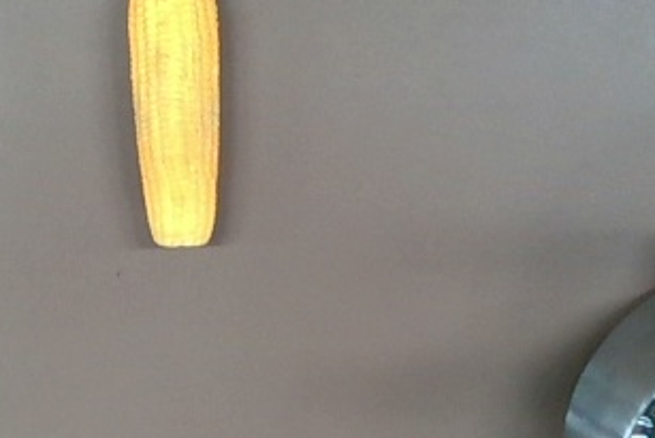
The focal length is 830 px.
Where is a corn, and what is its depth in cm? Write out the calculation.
Location: (171, 9)
Endpoints: (135, 111), (218, 111)
Size in the image = 218 − 135 = 83 px
True size ≈ 4.8 cm
Distance from the camera = focal length × true size / size in the image = 830 × 4.8 / 83 = 48.0 cm
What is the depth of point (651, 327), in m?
0.52
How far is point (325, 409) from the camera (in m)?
0.57
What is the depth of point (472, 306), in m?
0.55
